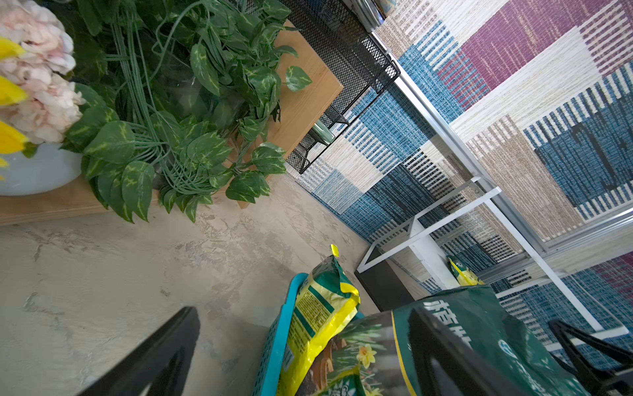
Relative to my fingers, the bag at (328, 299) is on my right.
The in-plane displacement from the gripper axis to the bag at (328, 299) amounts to 2.6 cm to the right and 13.6 cm down.
